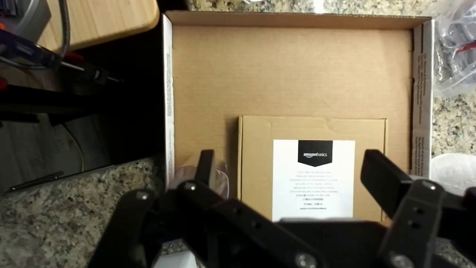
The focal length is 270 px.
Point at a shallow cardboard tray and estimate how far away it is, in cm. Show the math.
Location: (297, 67)
Edge pixels: (165, 103), (431, 108)
Size in the image = sqrt((431 - 165)**2 + (108 - 103)**2) = 266 px
Physical size ~ 40.6 cm
Depth = focal length * physical size / size in the image = 270 * 40.6 / 266 = 41.2 cm
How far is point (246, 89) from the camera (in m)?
0.433
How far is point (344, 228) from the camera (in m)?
0.093
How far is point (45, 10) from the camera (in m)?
0.307
